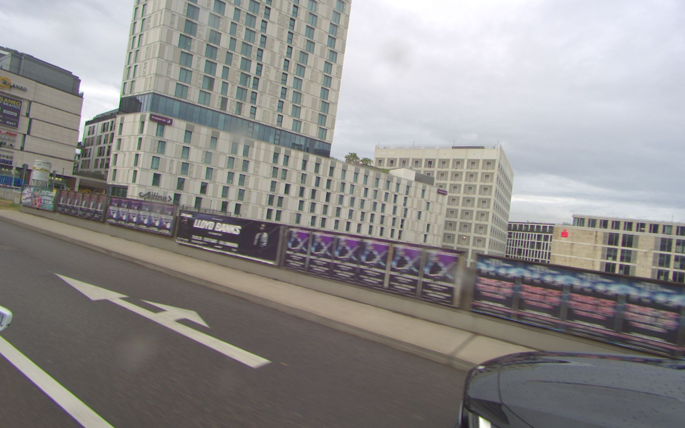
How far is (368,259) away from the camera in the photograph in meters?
6.59

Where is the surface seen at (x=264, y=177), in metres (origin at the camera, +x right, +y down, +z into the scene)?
(-16.35, -7.24, 74.39)

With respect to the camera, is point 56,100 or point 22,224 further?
point 56,100

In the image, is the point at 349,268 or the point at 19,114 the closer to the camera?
the point at 349,268

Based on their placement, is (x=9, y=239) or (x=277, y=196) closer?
(x=9, y=239)

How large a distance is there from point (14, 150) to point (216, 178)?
38793mm

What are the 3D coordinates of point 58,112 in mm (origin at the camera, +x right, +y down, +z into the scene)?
(-58951, -20266, 74513)

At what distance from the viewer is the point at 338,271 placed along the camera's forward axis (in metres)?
6.93

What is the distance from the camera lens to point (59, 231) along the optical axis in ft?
37.5

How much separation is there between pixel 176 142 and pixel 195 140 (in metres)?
3.31

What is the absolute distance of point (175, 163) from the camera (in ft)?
216

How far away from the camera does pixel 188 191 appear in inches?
2643

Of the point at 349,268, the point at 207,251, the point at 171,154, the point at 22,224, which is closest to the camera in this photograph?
the point at 349,268

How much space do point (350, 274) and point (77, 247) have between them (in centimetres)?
787

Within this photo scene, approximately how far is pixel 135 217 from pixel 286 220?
66337mm

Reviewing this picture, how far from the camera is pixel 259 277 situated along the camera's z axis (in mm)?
8078

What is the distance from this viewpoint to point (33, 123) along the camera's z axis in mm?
71048

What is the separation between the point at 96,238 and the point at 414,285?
10.2m

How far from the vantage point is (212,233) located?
29.5 ft

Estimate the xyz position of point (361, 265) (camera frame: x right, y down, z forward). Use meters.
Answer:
(0.35, 0.93, 6.65)

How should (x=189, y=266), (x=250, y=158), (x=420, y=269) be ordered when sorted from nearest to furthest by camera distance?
(x=420, y=269)
(x=189, y=266)
(x=250, y=158)

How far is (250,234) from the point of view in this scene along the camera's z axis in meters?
8.29

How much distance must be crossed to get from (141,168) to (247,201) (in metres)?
19.4
